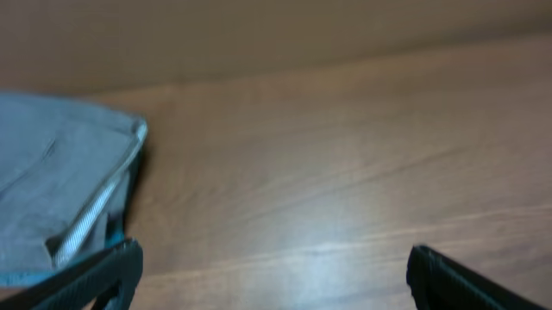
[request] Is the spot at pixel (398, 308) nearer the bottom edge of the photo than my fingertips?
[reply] Yes.
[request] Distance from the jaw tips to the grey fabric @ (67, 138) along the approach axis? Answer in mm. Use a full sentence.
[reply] The axial distance from the jaws to the grey fabric @ (67, 138) is 280 millimetres.
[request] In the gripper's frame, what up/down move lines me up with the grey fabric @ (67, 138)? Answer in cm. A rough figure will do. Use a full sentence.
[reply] The TCP, moving up or down in the gripper's own frame to center on the grey fabric @ (67, 138), needs to go 7 centimetres down.
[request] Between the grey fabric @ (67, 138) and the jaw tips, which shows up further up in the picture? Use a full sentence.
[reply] The grey fabric @ (67, 138) is further up in the picture.
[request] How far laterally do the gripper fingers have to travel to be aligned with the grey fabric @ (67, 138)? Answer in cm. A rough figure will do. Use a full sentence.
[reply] For the fingers to line up with the grey fabric @ (67, 138), the hand should shift 29 centimetres to the left.
